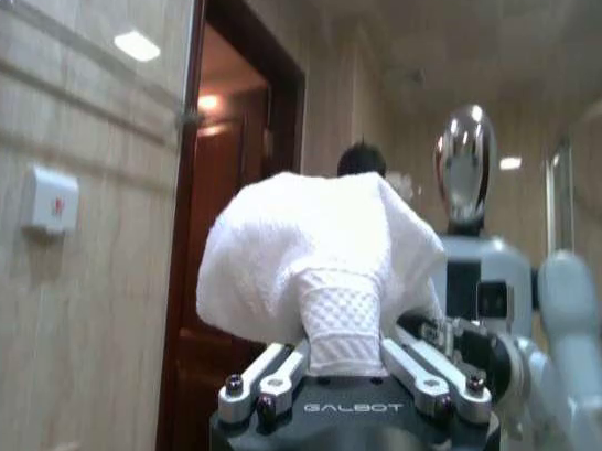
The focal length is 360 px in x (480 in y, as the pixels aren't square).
* **the point at (342, 192) to the point at (455, 60) dist (cm):** 217.9
* **camera depth of the point at (70, 270) (cm):** 92.1
* **depth of the point at (444, 296) (cm):** 76.7
* **3D distance between the point at (364, 41) and the point at (444, 296) (cm):** 148.7
* **estimated depth of the point at (364, 41) (cm):** 195.8
* **the point at (84, 312) to the point at (571, 47) dist (cm):** 239.7
* **the point at (571, 47) depth (cm):** 184.5
* **camera depth of the point at (342, 192) (cm):** 19.7
